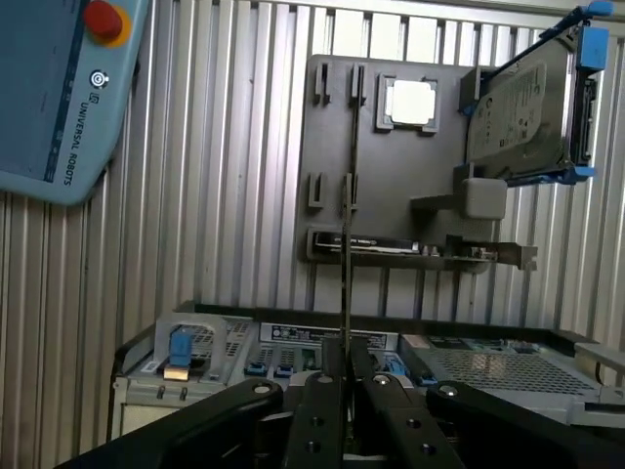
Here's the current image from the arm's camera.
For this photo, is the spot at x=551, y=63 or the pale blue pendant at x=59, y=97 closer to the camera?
spot at x=551, y=63
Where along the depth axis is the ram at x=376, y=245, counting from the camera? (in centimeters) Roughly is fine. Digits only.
33
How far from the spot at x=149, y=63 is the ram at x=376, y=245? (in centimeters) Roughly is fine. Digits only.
30
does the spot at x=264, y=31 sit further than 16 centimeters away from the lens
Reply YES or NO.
YES
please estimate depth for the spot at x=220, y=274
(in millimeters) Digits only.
406
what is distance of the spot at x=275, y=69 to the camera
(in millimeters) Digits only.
402
